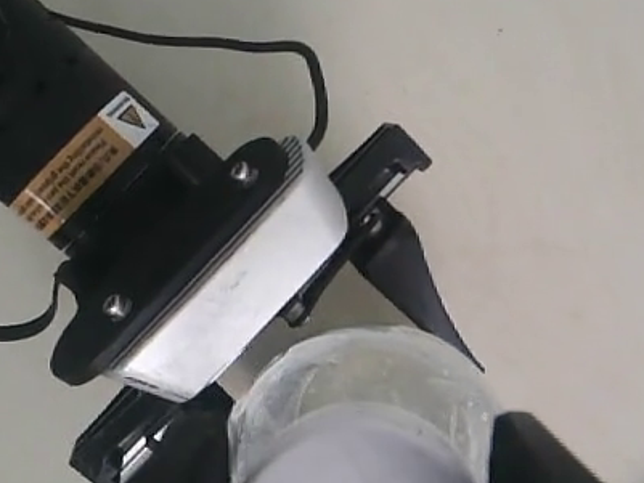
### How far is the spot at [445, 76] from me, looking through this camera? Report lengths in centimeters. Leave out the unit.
36.5

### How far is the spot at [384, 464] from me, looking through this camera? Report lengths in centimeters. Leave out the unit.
9.3

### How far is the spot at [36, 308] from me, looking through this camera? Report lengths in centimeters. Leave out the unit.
37.3

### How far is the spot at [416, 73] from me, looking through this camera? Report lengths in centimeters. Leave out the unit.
36.8

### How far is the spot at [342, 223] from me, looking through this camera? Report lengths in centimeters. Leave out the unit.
20.9

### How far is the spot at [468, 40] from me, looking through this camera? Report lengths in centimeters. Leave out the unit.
36.7

